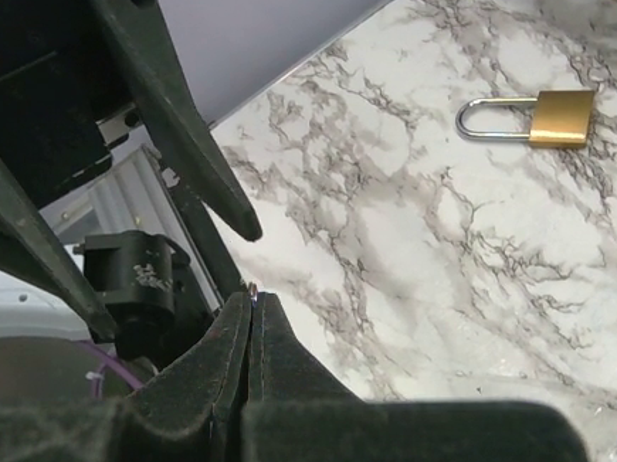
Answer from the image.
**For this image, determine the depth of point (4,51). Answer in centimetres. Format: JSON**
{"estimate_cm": 16.6}

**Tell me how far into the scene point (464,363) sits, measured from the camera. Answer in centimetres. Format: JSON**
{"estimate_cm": 43.1}

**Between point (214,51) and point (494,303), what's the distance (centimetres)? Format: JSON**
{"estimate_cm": 43.9}

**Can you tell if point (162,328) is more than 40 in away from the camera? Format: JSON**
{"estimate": false}

